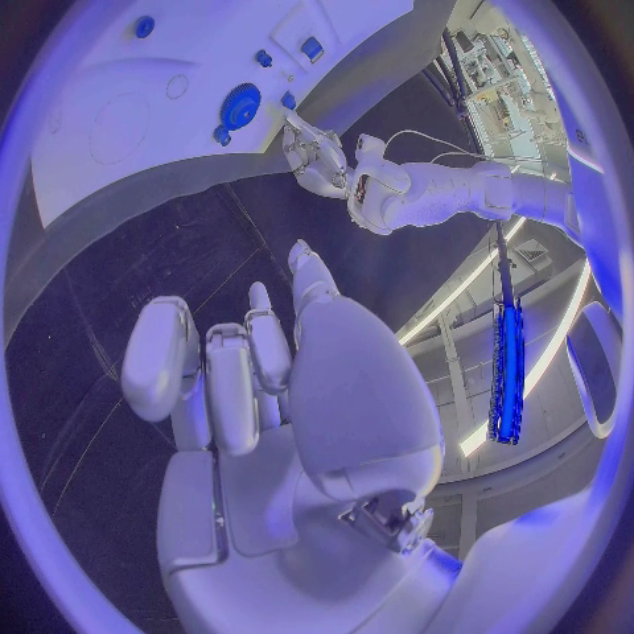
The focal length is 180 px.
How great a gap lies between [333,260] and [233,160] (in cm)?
84.9

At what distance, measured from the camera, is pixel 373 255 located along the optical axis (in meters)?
1.079

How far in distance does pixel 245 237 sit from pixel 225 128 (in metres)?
0.730

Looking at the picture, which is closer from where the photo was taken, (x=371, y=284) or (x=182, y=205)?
(x=182, y=205)

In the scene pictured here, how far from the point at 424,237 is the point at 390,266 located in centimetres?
30.6

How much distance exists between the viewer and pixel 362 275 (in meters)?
1.137

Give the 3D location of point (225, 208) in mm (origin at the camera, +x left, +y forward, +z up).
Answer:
(434, 779, 438)

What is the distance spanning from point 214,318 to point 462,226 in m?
1.699

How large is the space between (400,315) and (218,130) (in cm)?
141.3

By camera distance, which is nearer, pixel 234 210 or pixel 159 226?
pixel 159 226

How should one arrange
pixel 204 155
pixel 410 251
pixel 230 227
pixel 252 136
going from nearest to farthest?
pixel 204 155, pixel 252 136, pixel 230 227, pixel 410 251

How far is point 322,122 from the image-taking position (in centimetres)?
38.5

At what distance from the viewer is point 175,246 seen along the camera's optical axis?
0.601 metres

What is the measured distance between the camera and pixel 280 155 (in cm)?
40.8

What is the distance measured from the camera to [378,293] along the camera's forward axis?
1208 millimetres

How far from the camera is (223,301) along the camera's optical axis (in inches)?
29.60

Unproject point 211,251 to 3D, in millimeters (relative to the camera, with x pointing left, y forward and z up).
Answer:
(459, 732, 240)

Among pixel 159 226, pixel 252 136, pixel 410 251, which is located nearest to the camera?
pixel 252 136

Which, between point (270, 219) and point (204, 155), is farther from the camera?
point (270, 219)

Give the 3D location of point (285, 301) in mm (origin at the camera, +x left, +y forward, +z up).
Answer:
(139, 976, 64)

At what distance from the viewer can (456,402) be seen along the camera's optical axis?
170.0 cm

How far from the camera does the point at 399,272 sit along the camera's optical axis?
114.7cm

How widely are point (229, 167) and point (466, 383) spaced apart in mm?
3289
